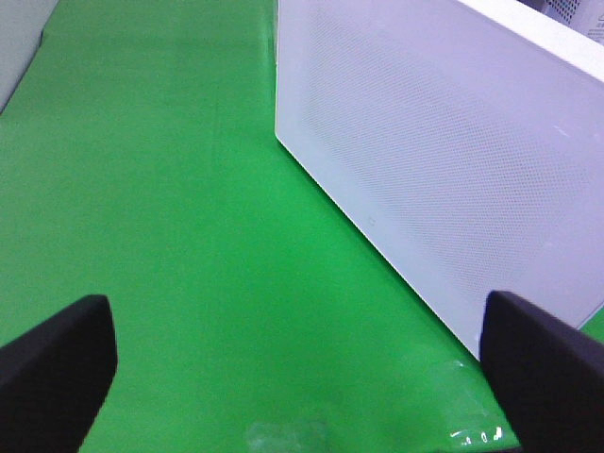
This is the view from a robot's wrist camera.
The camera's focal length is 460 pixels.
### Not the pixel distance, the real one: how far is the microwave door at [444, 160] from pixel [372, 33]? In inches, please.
4.2 inches

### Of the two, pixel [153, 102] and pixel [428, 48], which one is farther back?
Pixel [153, 102]

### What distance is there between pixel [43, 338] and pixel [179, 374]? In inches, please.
12.1 inches

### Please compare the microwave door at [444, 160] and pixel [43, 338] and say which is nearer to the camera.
Pixel [43, 338]

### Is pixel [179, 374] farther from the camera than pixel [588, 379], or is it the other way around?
Pixel [179, 374]

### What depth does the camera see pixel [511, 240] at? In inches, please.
12.1 inches

